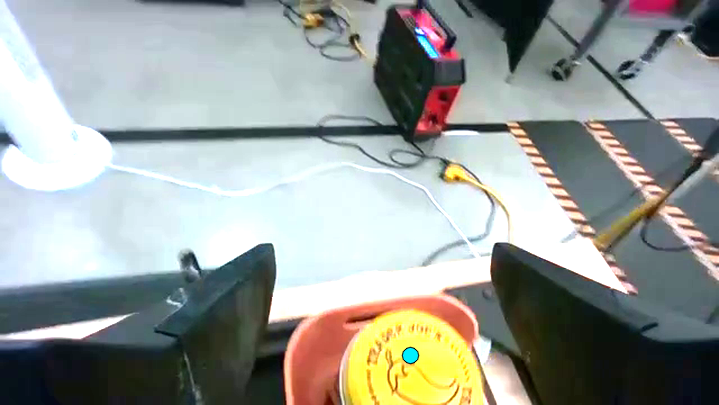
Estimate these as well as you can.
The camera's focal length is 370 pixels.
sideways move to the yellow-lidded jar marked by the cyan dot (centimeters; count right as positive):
0.8
